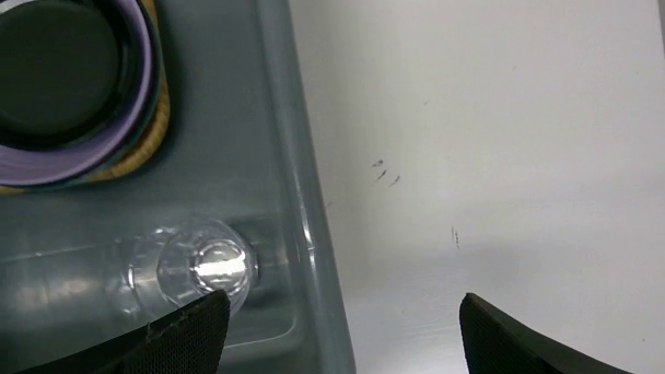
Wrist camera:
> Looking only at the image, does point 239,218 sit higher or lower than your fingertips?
Higher.
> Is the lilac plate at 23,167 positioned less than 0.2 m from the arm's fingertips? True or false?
False.
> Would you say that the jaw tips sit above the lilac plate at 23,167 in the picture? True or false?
False.
